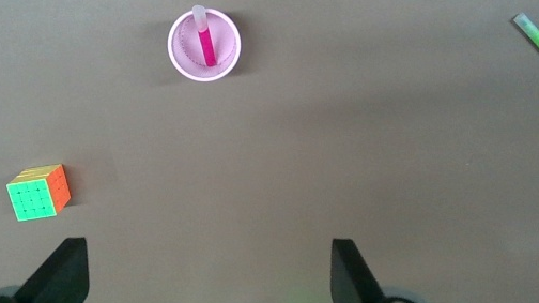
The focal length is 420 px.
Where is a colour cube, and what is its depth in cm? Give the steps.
Location: (39, 193)
Endpoints: (33, 169), (45, 216)
Apparent size = sqrt((45 - 33)^2 + (216 - 169)^2) = 49 px
Actual size: about 7.5 cm
Distance = focal length * actual size / apparent size = 420 * 7.5 / 49 = 64.3 cm
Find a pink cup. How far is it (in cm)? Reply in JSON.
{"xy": [186, 49], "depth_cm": 59.8}
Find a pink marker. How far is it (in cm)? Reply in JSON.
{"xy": [198, 11], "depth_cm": 49.0}
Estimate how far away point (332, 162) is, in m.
0.652
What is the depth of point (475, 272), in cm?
70.2
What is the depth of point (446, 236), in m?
0.685
